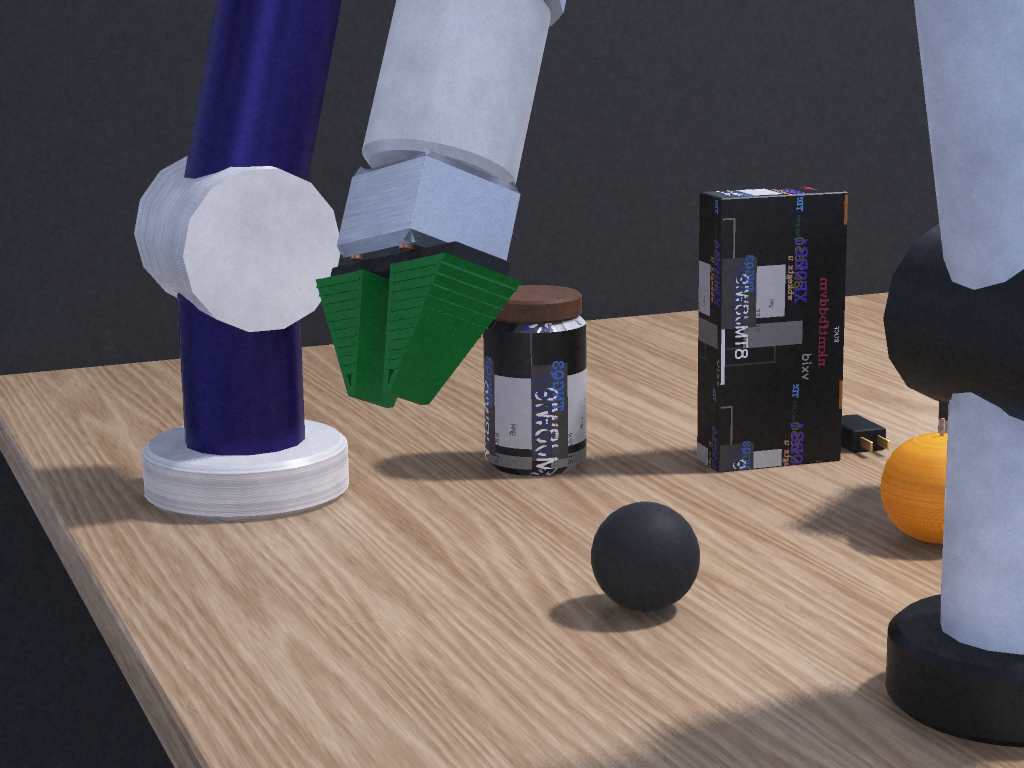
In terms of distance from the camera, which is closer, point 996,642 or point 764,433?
point 996,642

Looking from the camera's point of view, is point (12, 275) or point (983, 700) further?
point (12, 275)

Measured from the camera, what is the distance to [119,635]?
3.150ft

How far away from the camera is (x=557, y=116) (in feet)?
5.484

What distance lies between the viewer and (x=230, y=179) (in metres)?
1.083

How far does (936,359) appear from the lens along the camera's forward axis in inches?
31.41

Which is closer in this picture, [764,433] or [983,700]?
[983,700]

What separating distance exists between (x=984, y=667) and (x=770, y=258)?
452 mm

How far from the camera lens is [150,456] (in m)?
1.148

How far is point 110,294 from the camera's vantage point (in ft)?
5.086

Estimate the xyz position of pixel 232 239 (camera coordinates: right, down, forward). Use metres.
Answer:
(-0.165, -0.085, 1.091)

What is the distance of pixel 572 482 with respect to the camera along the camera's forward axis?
47.16 inches

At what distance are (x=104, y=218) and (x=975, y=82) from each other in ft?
3.122

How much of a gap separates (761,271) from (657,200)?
54.4cm

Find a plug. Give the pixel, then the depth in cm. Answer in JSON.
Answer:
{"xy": [862, 434], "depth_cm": 125.6}

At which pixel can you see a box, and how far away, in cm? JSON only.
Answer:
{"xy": [771, 326], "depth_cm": 120.3}

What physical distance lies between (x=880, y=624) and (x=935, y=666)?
0.454 feet

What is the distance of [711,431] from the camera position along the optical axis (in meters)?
1.220

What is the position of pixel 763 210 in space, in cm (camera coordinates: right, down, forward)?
(16.1, -11.1, 118.4)
